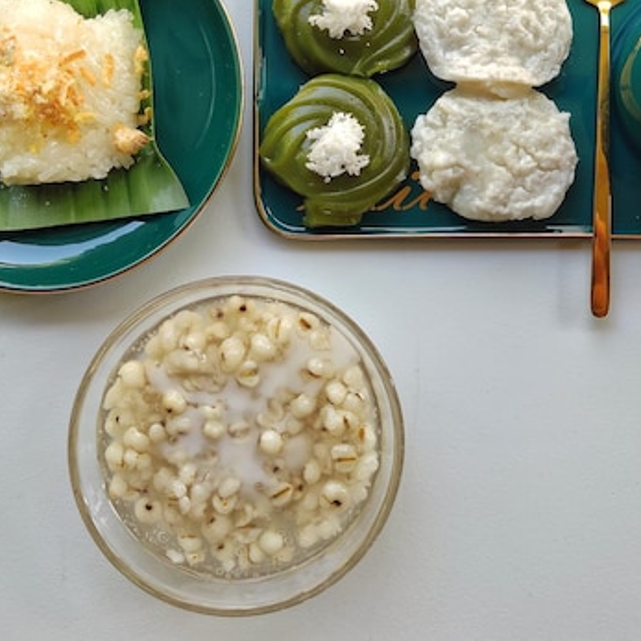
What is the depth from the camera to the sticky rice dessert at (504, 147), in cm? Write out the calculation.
Edges: (410, 152), (577, 153)
Physical span parallel to the image plane ≈ 6.2 cm
Span in pixels = sqrt((577 - 410)^2 + (153 - 152)^2) = 167 px
Focal length ≈ 940 px
Depth = focal length * physical span / span in pixels = 940 * 6.2 / 167 = 34.9 cm
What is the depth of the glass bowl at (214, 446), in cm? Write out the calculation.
Edges: (235, 276), (235, 614)
Physical span parallel to the image plane ≈ 12.3 cm
Span in pixels = 614 - 276 = 338 px
Depth = focal length * physical span / span in pixels = 940 * 12.3 / 338 = 34.2 cm
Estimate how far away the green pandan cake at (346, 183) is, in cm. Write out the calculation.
Edges: (276, 180), (389, 96)
Physical span parallel to the image plane ≈ 5.3 cm
Span in pixels = sqrt((389 - 276)^2 + (180 - 96)^2) = 141 px
Depth = focal length * physical span / span in pixels = 940 * 5.3 / 141 = 35.3 cm
